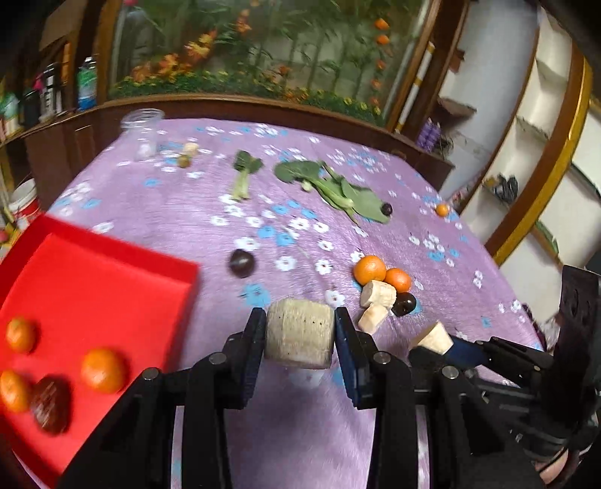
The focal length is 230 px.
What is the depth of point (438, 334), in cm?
14.0
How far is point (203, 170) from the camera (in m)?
0.34
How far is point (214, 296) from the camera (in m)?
0.20
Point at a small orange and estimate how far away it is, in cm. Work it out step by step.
Location: (370, 267)
Endpoints: (353, 273), (385, 265)
Size in pixels = sqrt((385 - 353)**2 + (273 - 265)**2) = 33 px
Physical size ~ 3.5 cm
Depth = focal length * physical size / size in pixels = 230 * 3.5 / 33 = 24.4 cm
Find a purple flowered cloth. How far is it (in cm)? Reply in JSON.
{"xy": [299, 435], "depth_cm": 13.0}
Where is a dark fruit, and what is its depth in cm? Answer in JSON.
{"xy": [240, 260], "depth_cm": 21.1}
